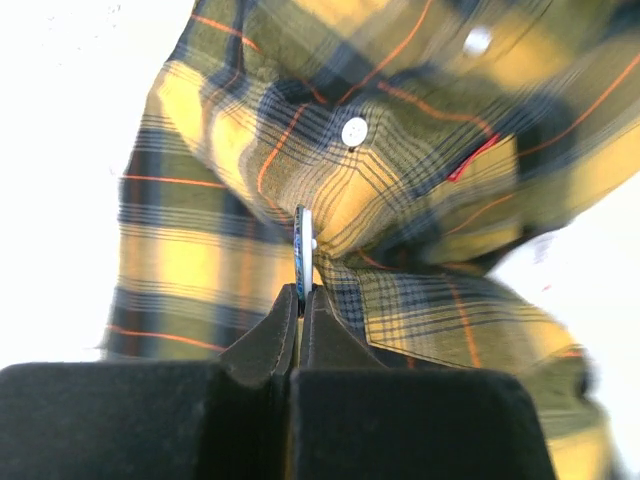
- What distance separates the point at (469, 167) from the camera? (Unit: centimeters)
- ~16.1 cm
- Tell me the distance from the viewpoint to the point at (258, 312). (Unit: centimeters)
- ~31.5 cm
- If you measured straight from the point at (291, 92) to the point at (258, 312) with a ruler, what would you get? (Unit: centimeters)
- ~17.9 cm
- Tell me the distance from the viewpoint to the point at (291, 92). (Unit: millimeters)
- ~199 mm
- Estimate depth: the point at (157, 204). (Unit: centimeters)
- ~31.8 cm
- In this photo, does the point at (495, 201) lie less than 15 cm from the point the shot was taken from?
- No
